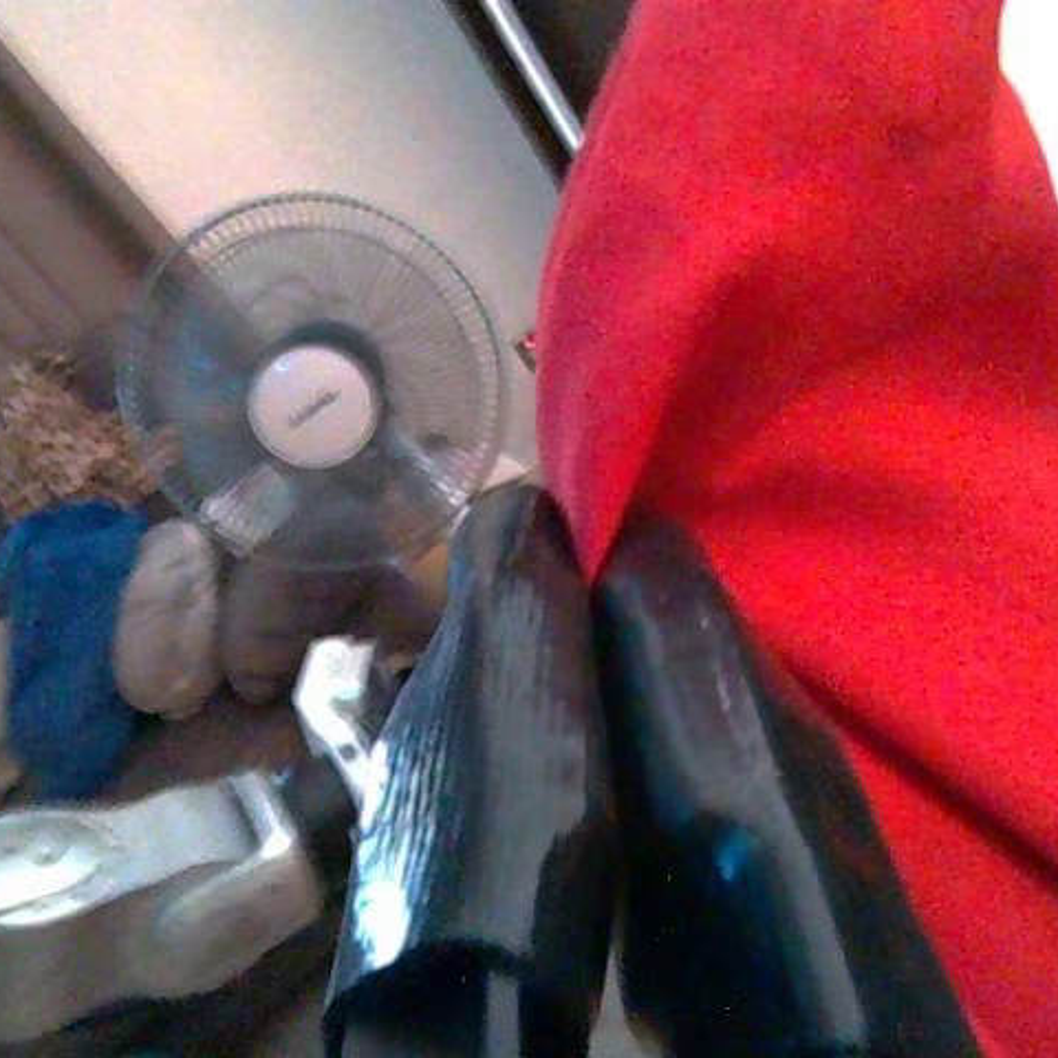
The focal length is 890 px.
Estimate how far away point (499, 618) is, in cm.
6.6
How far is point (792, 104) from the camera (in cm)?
8.2
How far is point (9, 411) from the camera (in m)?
1.465
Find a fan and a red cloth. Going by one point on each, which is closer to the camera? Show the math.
Fan: pixel (311, 391), depth ≈ 77.7 cm
Red cloth: pixel (812, 351), depth ≈ 9.3 cm
Depths: 9.3 < 77.7
Answer: red cloth
